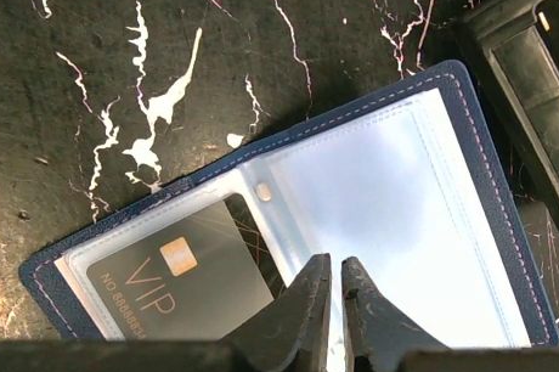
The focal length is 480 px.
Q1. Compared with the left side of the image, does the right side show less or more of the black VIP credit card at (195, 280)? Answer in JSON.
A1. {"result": "less"}

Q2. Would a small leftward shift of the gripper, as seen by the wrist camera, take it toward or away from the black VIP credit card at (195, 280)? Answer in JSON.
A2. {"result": "toward"}

